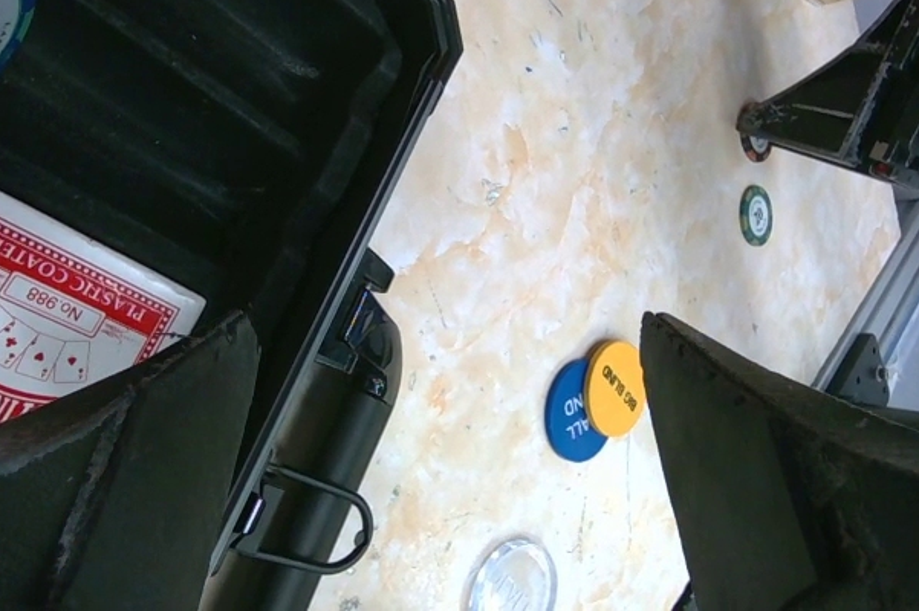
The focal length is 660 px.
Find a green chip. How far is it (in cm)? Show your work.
Position in the image: (757, 206)
Opposite edges: (754, 185), (758, 244)
Size in the image = √((758 − 754)² + (244 − 185)²) = 59 px
Actual size ≈ 3.9 cm
Depth = focal length × actual size ÷ size in the image = 660 × 3.9 ÷ 59 = 43.6 cm
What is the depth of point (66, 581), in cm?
7.5
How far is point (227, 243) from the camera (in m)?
0.197
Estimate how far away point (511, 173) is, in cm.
29.5
